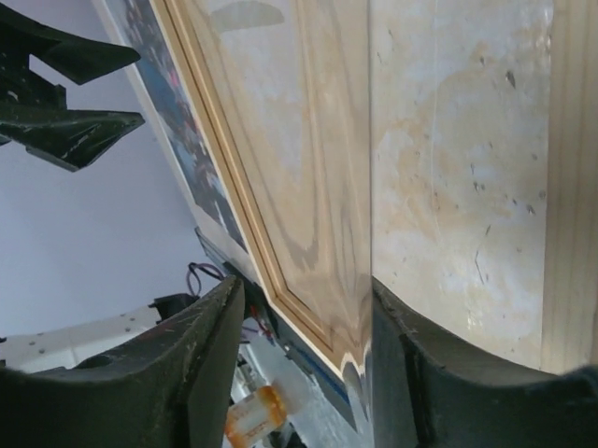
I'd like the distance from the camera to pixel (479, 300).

17.2 centimeters.

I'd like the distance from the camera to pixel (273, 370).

86.6 centimeters.

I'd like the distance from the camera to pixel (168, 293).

93.2 centimeters.

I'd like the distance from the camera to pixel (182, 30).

32.5 centimeters.

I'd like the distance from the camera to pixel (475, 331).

18.6 centimeters.

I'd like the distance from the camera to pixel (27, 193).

76.1 centimeters.

